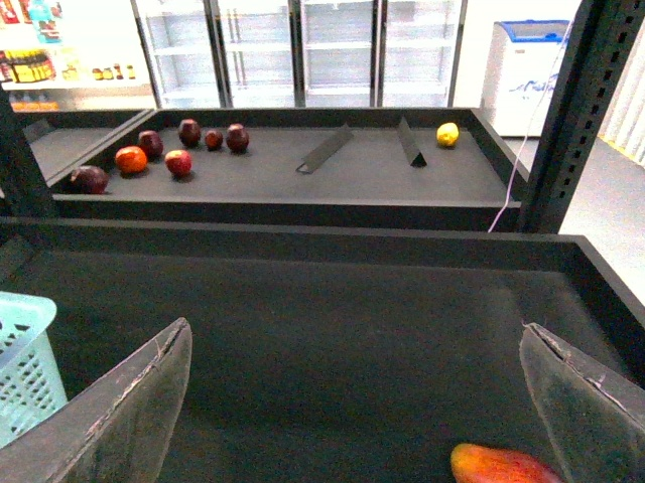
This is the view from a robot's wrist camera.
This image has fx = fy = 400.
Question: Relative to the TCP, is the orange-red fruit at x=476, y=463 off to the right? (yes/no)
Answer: Yes

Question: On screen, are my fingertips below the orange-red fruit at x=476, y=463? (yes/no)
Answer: No.

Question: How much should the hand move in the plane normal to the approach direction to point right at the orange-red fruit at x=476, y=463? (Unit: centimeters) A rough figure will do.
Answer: Move the gripper 16 centimeters right and 36 centimeters down.

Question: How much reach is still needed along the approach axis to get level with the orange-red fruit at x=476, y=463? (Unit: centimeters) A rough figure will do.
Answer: Around 19 centimeters forward.

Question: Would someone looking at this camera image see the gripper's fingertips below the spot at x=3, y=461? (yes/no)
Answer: No.

